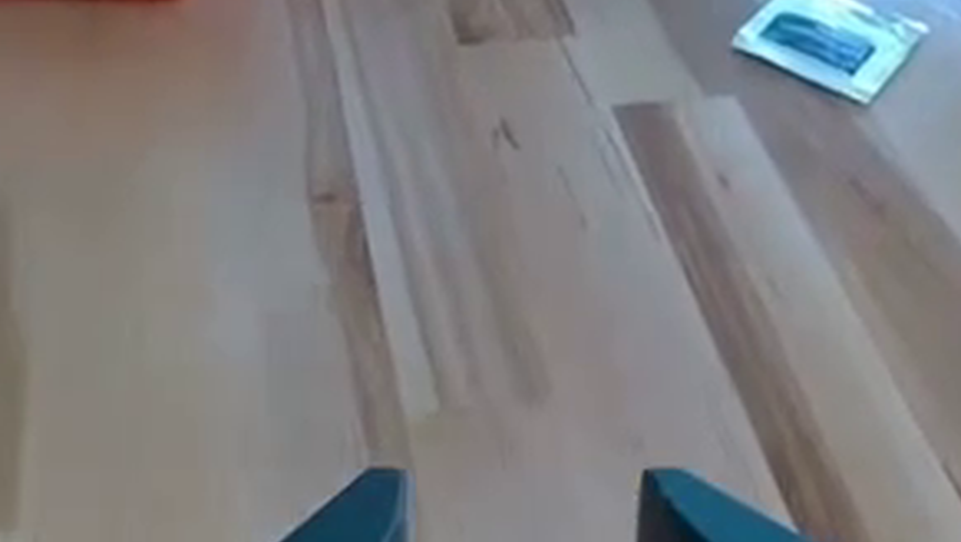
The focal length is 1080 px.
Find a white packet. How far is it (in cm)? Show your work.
Pixel: (817, 31)
Edges: (759, 10), (897, 65)
Size in pixels = √((897 − 759)² + (65 − 10)²) = 149 px
Actual size ≈ 5.3 cm
Depth = focal length × actual size / size in pixels = 1080 × 5.3 / 149 = 38.4 cm
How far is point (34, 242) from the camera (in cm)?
31.1
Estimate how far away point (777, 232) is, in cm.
32.5
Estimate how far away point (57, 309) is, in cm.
29.6
